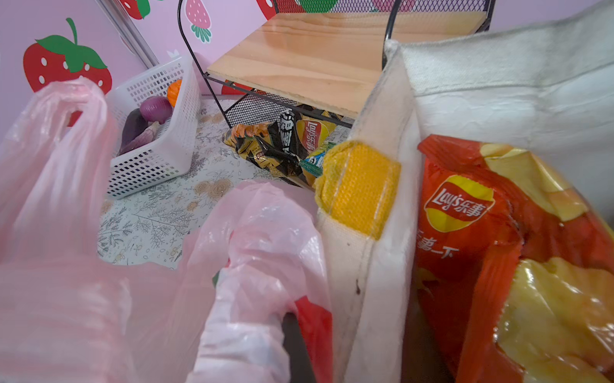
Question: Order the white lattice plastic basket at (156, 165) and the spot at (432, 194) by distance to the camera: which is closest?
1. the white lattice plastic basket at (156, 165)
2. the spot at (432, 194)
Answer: 2.

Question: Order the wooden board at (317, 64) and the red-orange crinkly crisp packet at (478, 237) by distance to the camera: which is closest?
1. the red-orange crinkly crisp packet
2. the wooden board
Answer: 1.

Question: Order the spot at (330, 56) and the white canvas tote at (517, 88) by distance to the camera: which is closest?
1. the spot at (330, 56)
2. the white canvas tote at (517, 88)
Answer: 2.

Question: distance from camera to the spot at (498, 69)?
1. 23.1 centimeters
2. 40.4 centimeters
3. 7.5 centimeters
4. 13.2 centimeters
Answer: 4.

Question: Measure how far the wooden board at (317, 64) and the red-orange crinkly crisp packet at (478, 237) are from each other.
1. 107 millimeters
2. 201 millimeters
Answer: 2.

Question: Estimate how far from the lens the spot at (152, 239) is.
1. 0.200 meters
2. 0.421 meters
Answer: 2.

